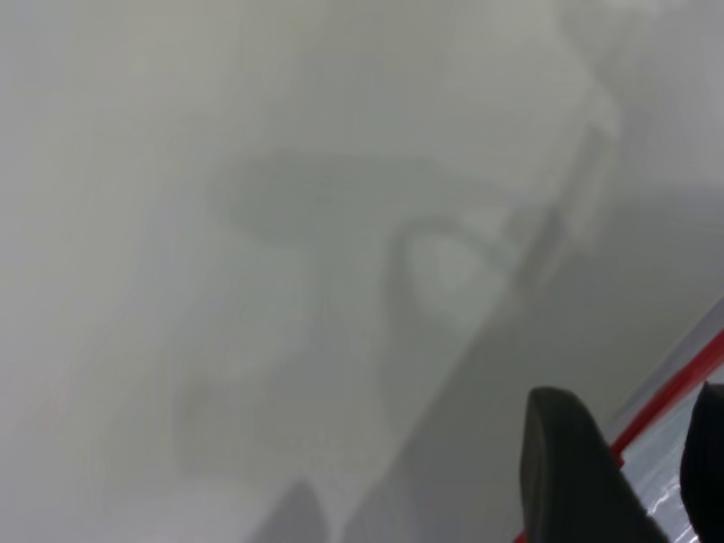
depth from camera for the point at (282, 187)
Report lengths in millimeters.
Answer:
roughly 242 mm
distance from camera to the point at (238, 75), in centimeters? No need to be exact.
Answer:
roughly 25 cm
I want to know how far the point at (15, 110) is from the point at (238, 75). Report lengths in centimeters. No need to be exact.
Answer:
roughly 7 cm
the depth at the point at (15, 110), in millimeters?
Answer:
roughly 220 mm
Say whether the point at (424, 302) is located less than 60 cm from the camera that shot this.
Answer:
yes
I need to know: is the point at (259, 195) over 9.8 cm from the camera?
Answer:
yes
